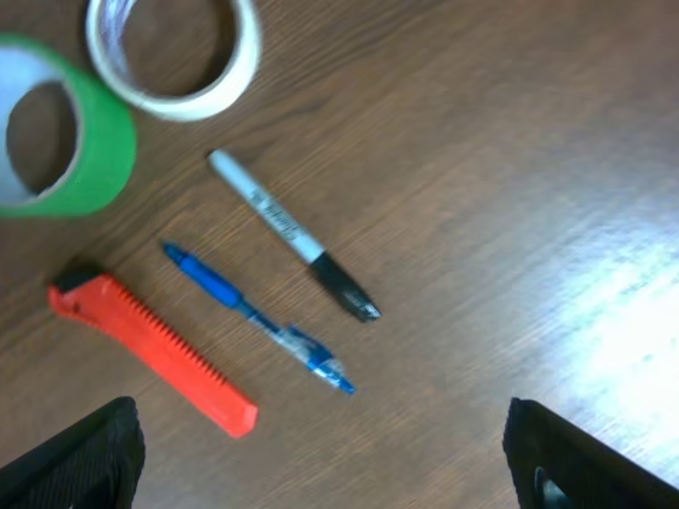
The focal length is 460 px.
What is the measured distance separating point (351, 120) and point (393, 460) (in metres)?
0.21

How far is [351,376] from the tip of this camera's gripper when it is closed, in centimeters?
19.2

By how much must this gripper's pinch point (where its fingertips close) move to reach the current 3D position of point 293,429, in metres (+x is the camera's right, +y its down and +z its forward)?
(-0.026, 0.074, 0.190)

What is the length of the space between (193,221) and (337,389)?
135 mm

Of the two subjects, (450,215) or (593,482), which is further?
(450,215)

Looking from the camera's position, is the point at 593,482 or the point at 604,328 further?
the point at 604,328

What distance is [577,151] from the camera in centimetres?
26.8

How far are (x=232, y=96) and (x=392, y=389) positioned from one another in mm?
199

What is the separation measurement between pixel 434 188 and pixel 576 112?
0.301 feet

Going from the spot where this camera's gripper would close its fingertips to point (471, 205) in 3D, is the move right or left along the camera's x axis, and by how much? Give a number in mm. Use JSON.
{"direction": "right", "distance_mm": 80}

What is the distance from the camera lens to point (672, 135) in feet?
0.88

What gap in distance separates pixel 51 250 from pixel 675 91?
38.3 cm

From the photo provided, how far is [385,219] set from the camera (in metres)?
0.27

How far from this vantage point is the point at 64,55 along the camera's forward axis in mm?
270

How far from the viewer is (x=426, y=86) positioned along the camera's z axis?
26.7cm

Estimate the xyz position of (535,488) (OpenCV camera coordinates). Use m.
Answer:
(0.036, 0.043, 0.085)

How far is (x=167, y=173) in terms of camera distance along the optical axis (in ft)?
0.90

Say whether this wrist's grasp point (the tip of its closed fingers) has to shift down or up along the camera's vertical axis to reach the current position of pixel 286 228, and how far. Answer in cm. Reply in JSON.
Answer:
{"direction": "up", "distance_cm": 5.0}

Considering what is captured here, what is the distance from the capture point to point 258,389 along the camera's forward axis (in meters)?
0.28

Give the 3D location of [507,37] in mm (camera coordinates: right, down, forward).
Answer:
(96, -125, 264)

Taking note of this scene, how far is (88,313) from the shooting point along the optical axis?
0.879ft

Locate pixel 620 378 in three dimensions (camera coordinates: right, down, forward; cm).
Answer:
(16.9, 7.4, 27.8)

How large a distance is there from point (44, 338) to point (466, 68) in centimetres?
30.6

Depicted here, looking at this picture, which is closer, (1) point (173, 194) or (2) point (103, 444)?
(2) point (103, 444)

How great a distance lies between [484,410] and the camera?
28.2 centimetres
